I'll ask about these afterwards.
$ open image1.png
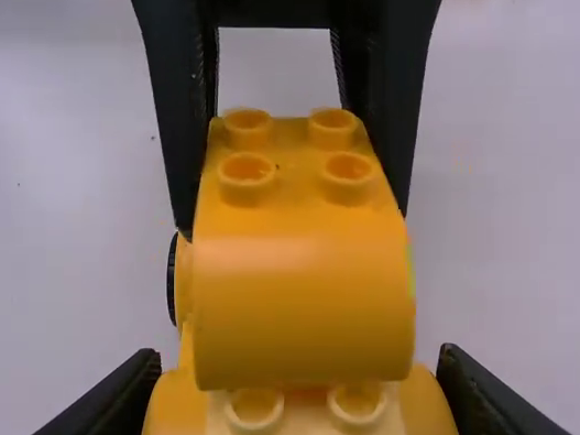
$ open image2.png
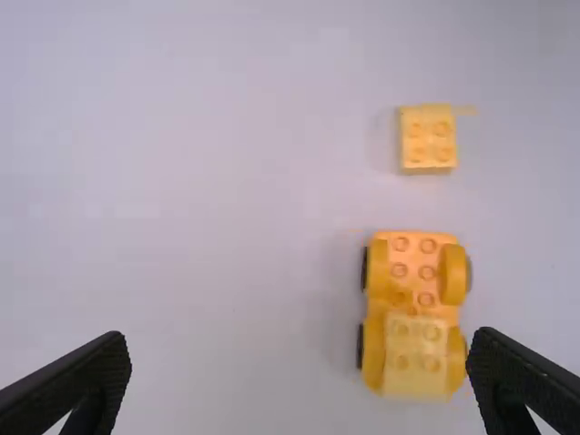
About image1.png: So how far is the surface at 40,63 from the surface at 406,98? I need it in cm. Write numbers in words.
Twenty-five centimetres
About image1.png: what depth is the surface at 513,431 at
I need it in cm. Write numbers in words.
Six centimetres
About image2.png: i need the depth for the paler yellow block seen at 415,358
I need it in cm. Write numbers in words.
Eighteen centimetres
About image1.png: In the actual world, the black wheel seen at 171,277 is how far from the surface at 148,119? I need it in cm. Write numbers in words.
Thirteen centimetres
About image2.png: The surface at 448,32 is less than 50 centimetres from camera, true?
Yes
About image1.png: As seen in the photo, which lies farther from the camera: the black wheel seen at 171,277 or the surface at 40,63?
The surface at 40,63
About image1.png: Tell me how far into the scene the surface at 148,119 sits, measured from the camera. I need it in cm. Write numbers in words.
Twenty-one centimetres
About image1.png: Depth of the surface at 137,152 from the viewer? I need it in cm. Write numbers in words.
Nineteen centimetres
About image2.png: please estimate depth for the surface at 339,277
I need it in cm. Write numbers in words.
Twenty-four centimetres
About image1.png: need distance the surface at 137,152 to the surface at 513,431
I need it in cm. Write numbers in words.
Seventeen centimetres
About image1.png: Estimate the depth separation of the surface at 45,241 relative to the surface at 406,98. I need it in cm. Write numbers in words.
Seven centimetres
